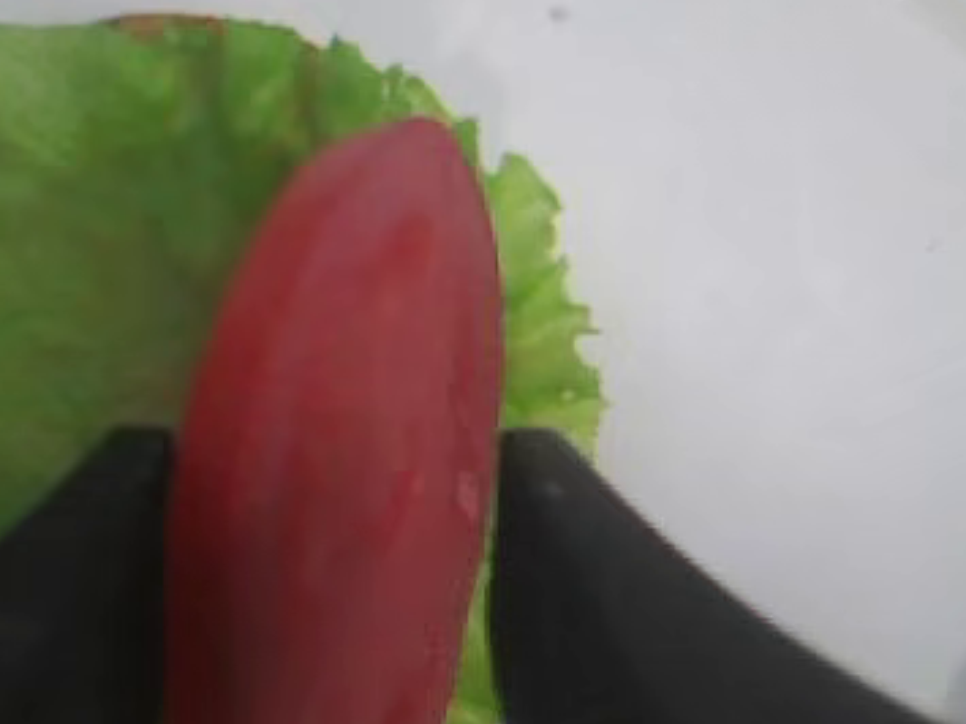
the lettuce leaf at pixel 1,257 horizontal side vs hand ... left
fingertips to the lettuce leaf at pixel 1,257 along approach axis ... 0.055 m
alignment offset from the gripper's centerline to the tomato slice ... left 0.001 m; up 0.012 m
